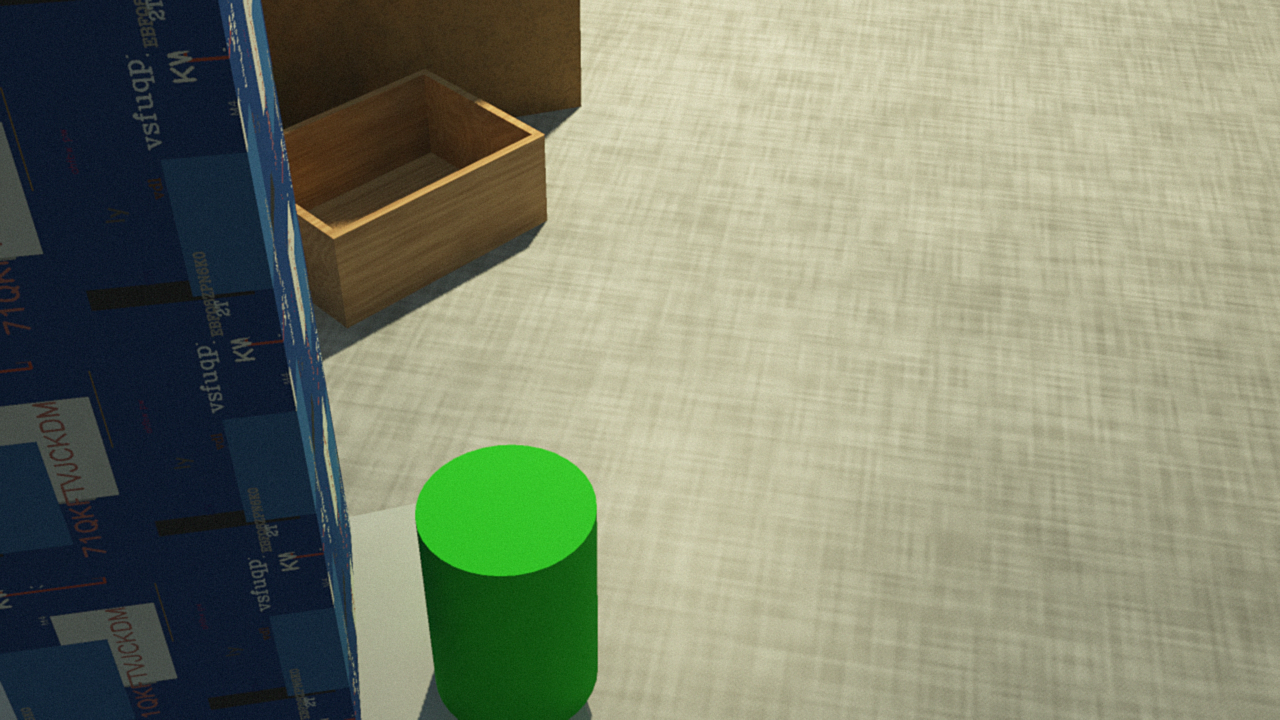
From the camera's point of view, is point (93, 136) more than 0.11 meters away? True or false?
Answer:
true
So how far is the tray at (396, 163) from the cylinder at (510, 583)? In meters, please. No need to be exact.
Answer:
about 0.41 meters
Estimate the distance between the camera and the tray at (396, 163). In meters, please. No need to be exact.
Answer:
about 0.67 meters
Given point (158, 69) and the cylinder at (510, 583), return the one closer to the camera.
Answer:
point (158, 69)
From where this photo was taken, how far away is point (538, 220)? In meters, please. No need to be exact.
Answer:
about 0.64 meters
